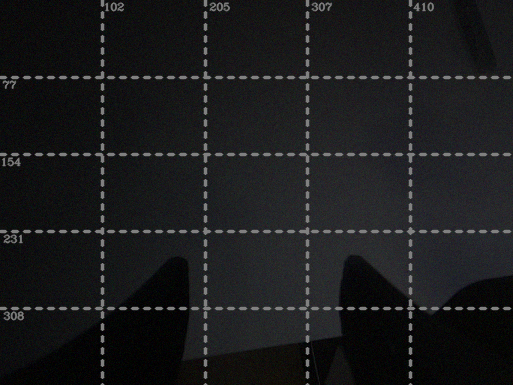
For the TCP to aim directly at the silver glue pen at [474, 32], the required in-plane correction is 6.7 inches right and 2.7 inches up.
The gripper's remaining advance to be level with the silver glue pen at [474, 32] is 9.5 inches.
